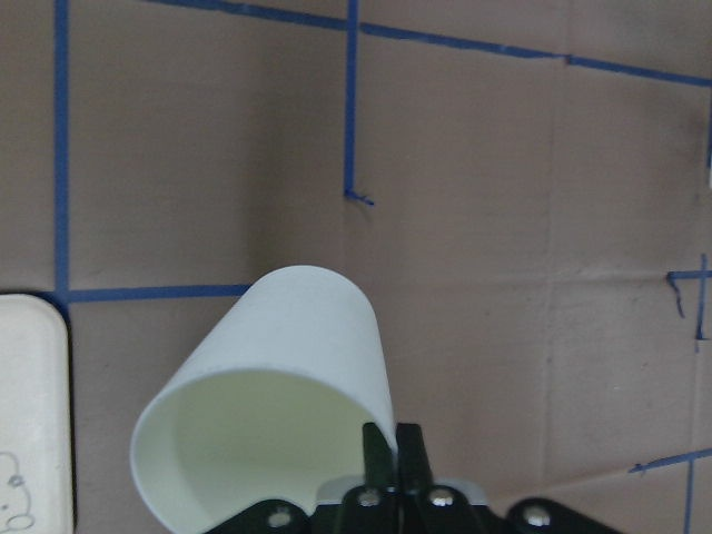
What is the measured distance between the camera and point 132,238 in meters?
0.427

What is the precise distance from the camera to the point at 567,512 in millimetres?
108

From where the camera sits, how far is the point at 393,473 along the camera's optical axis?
0.128 metres

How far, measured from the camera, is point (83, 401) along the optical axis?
0.420m

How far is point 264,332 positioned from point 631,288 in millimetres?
596

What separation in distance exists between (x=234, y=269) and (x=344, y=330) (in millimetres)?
317

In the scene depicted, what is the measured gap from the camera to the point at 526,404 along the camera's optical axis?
1.893ft

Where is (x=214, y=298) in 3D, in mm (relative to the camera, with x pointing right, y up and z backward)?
(-127, -26, -452)

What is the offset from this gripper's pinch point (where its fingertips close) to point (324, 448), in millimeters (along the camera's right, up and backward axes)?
(-25, -6, -22)

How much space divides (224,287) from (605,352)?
45.0 centimetres

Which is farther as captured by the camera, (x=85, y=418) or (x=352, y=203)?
(x=352, y=203)

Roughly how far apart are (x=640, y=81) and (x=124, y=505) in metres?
0.702

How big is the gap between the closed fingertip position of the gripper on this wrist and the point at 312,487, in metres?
0.036

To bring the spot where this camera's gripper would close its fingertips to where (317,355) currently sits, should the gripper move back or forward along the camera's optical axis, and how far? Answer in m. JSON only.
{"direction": "back", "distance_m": 0.022}

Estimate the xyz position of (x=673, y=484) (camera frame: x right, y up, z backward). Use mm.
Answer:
(410, -281, -669)

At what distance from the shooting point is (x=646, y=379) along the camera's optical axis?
2.101 ft

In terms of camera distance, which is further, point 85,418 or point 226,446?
point 85,418

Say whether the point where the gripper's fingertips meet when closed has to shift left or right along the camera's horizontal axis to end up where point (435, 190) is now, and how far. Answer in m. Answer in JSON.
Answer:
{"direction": "right", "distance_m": 0.065}

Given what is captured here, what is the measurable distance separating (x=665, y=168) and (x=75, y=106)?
64.2cm

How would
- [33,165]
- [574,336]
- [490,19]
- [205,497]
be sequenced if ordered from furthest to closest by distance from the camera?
1. [574,336]
2. [490,19]
3. [33,165]
4. [205,497]

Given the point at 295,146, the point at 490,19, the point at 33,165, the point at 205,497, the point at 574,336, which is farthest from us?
the point at 574,336

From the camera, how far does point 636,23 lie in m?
0.603

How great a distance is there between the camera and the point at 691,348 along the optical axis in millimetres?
666

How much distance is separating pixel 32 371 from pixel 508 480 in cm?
48.1

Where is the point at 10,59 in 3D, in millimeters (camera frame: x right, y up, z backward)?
(-265, 160, -390)

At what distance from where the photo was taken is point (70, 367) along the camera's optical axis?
1.364ft
